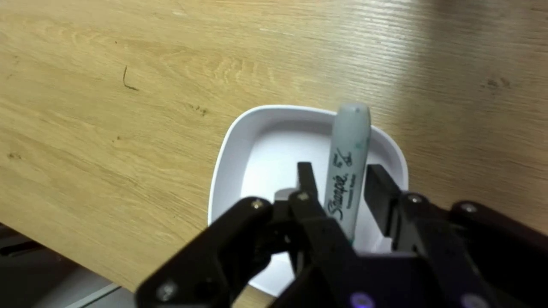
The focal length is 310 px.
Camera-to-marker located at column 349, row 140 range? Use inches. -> 6.4 inches
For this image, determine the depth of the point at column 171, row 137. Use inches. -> 15.5 inches
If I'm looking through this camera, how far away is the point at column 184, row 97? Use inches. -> 15.2 inches
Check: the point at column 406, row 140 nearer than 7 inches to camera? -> no
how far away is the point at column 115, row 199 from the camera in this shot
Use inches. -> 16.7 inches
